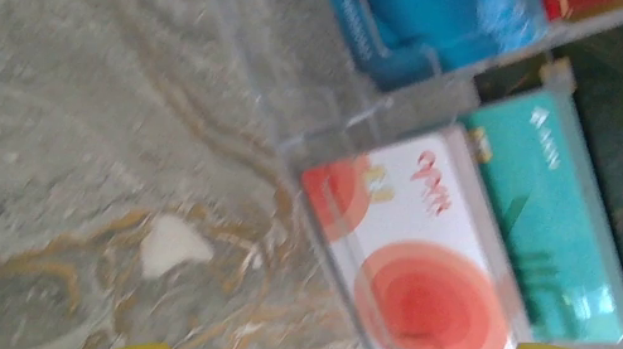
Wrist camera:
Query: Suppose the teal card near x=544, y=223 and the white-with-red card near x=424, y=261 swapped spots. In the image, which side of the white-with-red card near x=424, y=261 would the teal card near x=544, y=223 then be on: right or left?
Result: Left.
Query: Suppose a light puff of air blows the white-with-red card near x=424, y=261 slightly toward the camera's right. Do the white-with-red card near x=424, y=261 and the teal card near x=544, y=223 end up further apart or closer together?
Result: Closer together.
